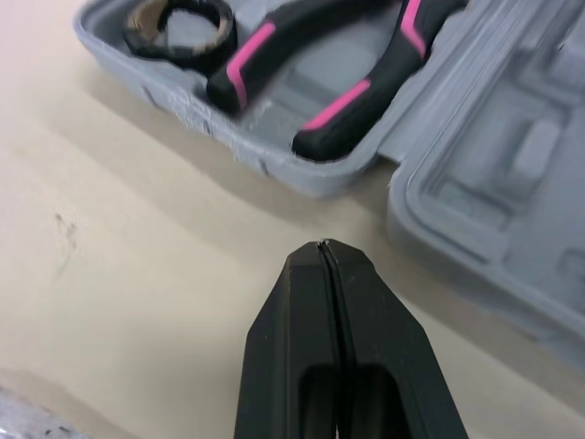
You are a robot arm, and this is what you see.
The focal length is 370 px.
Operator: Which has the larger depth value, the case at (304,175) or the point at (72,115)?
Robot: The point at (72,115)
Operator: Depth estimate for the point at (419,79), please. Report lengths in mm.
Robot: Approx. 114 millimetres
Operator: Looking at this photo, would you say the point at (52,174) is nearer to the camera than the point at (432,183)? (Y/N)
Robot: N
